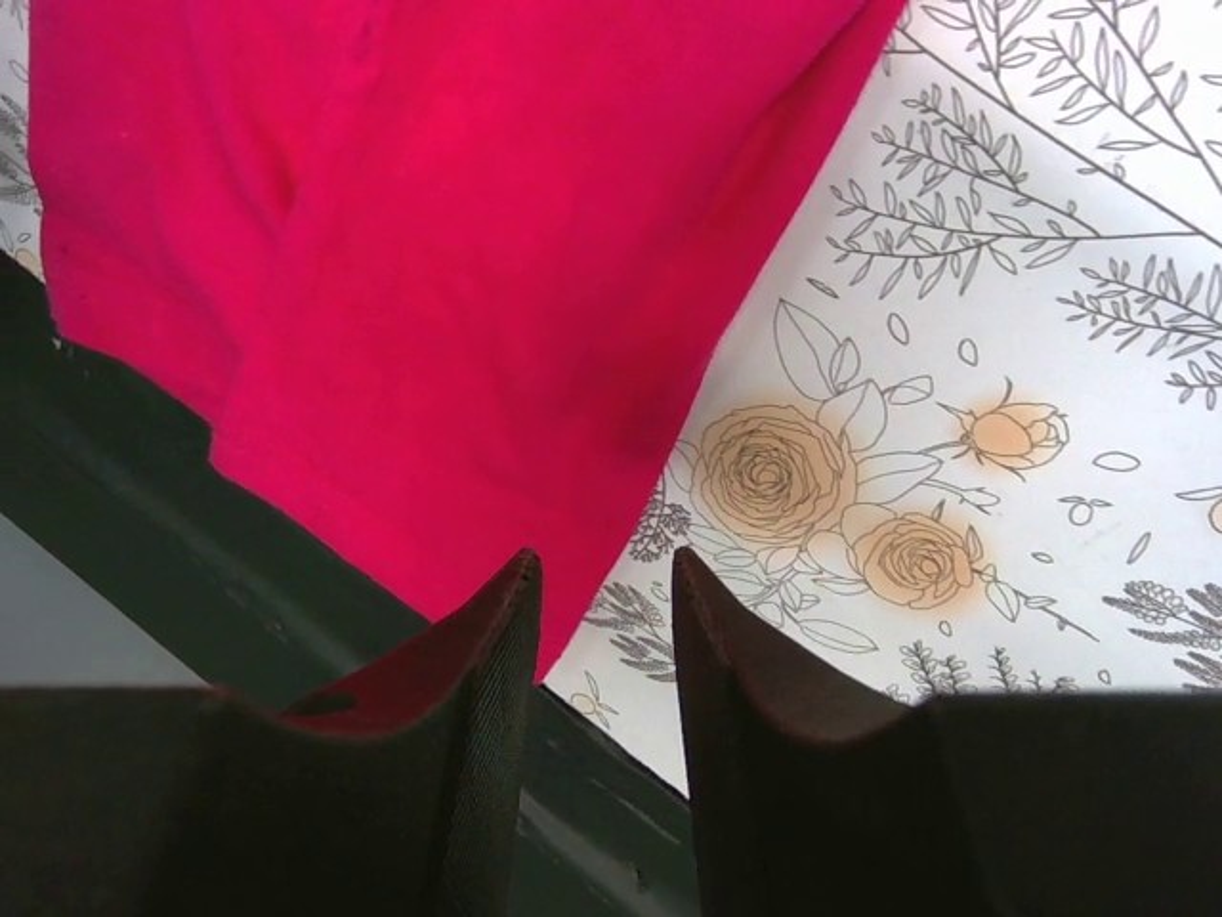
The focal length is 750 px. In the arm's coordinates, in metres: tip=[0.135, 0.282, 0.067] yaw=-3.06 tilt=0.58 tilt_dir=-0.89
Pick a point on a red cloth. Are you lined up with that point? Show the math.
Red cloth: at (440, 249)
Where the gripper would land: (679, 464)
Error right in the image ≈ -0.060 m
Error up in the image ≈ 0.053 m
Image right, in the arm's axes = (cos(yaw), sin(yaw)) = (cos(-3.06), sin(-3.06)) = (-0.997, -0.082)
Image up, in the arm's axes = (-sin(yaw), cos(yaw)) = (0.082, -0.997)
Move = error right × image right + error up × image up = -0.060 × (-0.997, -0.082) + 0.053 × (0.082, -0.997) = (0.064, -0.048) m
New position = tip + move = (0.135, 0.282) + (0.064, -0.048) = (0.199, 0.234) m
Length of the move = √(0.064² + (-0.048)²) = 0.080 m
Lined up (within 0.02 m)? 0.080 ≥ 0.02, so no
